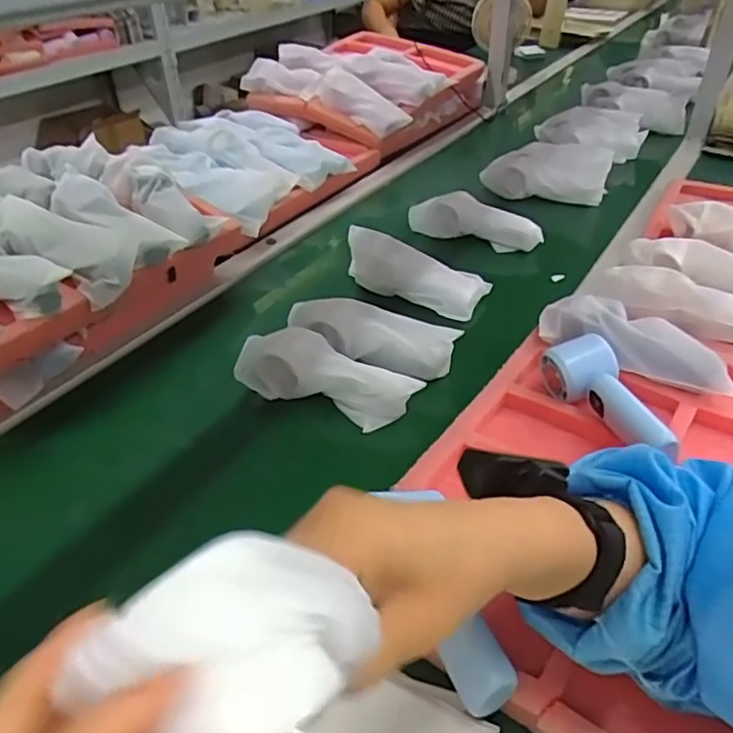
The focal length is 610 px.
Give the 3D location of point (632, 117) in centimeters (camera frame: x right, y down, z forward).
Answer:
(50.2, -47.0, 114.9)

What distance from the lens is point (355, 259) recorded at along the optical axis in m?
0.779

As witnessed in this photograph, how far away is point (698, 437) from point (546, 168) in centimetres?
58.6

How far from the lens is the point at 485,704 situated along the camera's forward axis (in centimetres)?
35.3

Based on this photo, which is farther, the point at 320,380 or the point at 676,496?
the point at 320,380

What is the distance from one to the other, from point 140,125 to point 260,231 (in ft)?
6.771

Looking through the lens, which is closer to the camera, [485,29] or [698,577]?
[698,577]

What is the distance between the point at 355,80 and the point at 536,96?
651mm

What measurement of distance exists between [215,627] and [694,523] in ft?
0.949

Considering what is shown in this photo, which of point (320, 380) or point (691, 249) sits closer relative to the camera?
point (320, 380)

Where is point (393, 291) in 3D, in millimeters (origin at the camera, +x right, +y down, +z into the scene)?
(34, -95, 770)

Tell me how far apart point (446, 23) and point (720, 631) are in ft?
6.798

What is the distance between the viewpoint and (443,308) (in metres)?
0.743

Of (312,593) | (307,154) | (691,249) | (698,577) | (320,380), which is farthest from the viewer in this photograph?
(307,154)

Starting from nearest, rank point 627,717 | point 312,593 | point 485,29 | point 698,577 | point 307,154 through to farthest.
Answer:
point 312,593 → point 698,577 → point 627,717 → point 307,154 → point 485,29

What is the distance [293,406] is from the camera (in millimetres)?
645

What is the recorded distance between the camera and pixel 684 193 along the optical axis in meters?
0.974

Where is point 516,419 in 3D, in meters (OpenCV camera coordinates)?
(0.143, 0.051, 0.582)

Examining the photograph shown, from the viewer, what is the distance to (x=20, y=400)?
1.996 ft

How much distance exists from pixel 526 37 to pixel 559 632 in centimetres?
194.9

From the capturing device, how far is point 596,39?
183.6 centimetres

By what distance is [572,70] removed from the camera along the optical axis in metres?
1.734

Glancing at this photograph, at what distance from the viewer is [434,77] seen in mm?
1172
